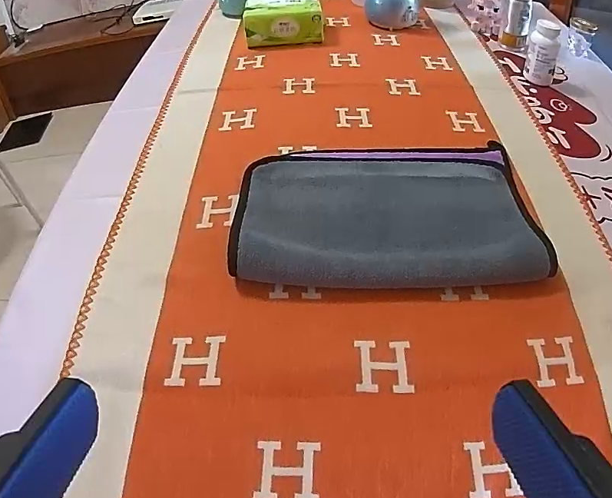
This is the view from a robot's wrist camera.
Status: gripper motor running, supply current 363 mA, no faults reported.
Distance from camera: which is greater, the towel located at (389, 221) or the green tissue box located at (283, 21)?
green tissue box
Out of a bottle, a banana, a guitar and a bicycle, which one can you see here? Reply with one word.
Bottle
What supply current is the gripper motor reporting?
The gripper motor is reporting a supply current of 363 mA.
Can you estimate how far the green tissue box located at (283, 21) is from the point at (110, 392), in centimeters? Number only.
63.2
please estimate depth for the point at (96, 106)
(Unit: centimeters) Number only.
213.5
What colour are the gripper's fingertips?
The gripper's fingertips are blue with black edges.
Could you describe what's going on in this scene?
A folded cloth with dark edging lies on a long table covered by a patterned runner with a repeated letter H. A packet, a white bottle and a few other items sit toward the far end, and two blue gripper fingers reach in from the bottom corners. Off to the left there is a brown wooden desk with some cables on it.
